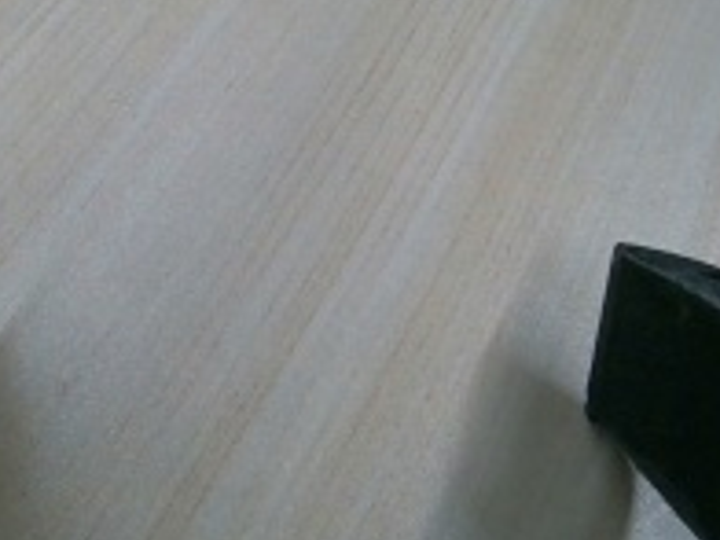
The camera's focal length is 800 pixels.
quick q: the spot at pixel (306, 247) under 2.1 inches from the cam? no
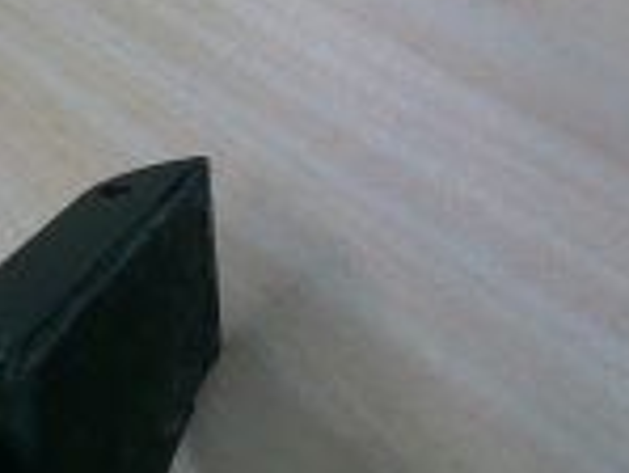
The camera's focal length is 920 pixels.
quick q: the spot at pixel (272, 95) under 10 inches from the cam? yes
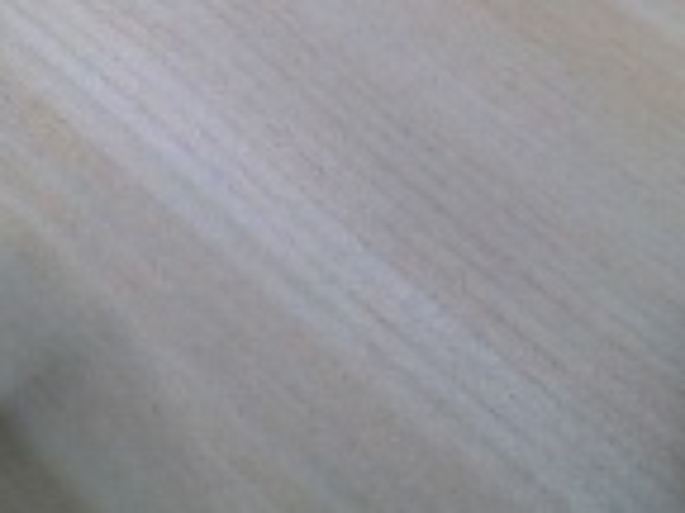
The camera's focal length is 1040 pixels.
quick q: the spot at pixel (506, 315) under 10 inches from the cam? yes
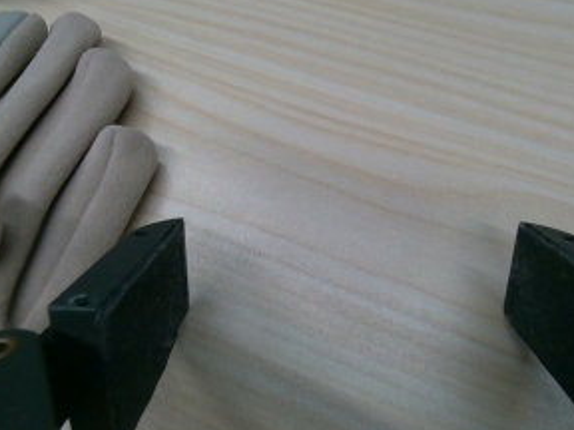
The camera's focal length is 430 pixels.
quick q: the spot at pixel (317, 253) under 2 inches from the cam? no
